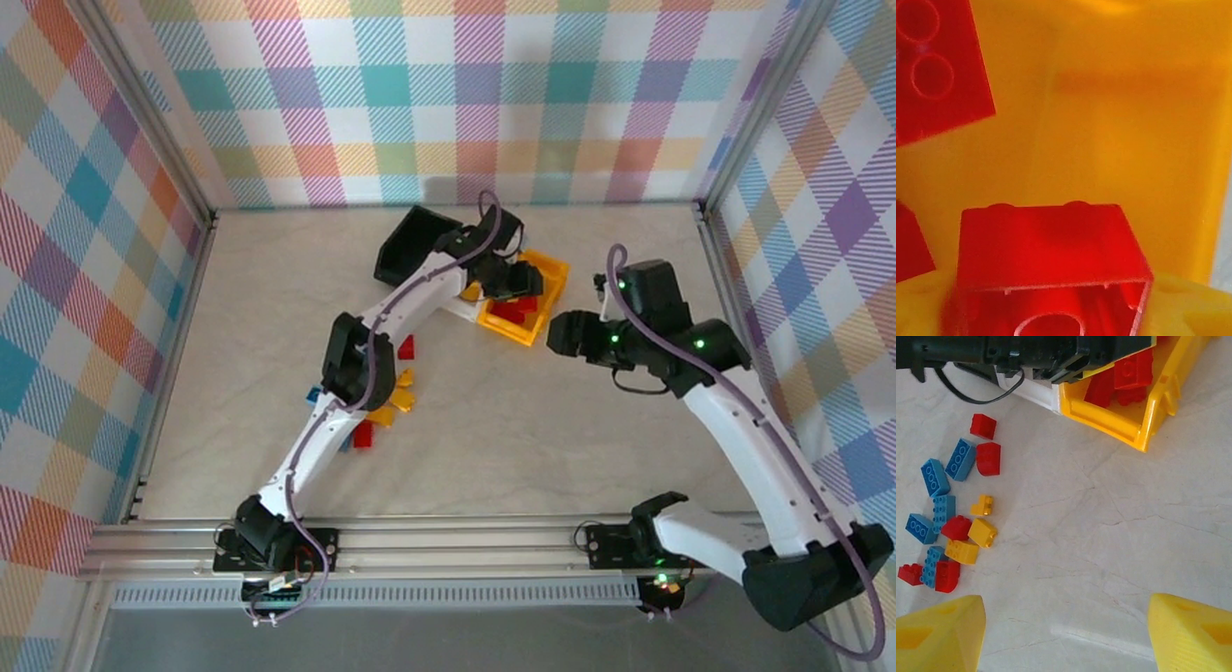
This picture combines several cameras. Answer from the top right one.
Prompt: Tell me the end-effector-frame translation to the red studded plastic bricks at (913, 45). Answer in centimeters. Answer in JSON. Positive means left and up and forward.
Response: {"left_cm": 3.6, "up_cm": 4.5, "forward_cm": 4.4}

